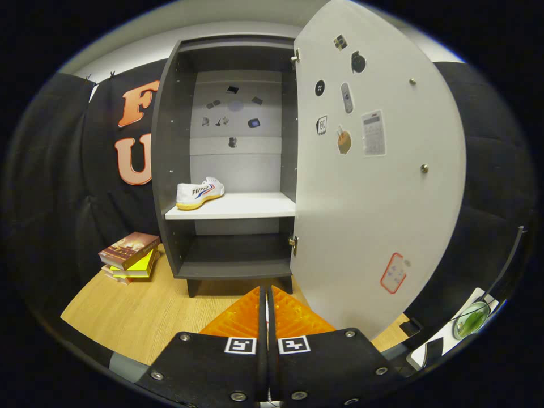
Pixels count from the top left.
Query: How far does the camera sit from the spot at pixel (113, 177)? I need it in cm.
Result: 75.2
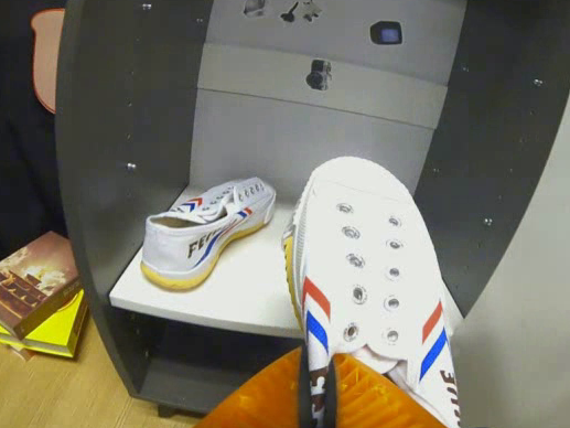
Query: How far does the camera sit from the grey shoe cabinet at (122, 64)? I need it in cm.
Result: 24.0
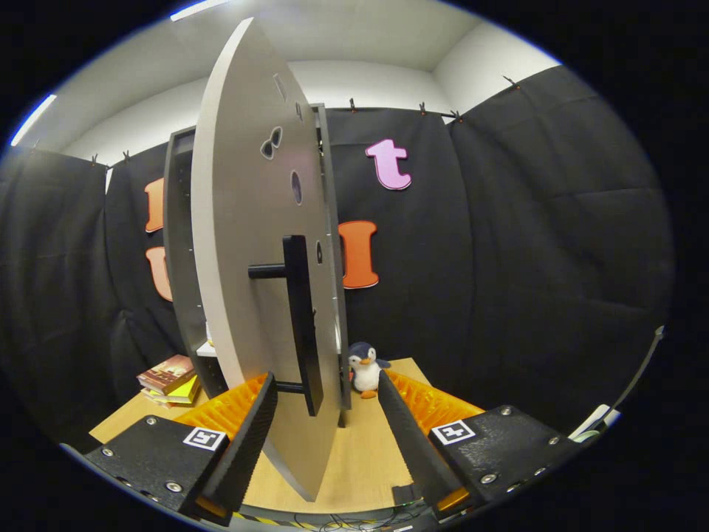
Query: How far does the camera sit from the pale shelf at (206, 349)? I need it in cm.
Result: 44.8
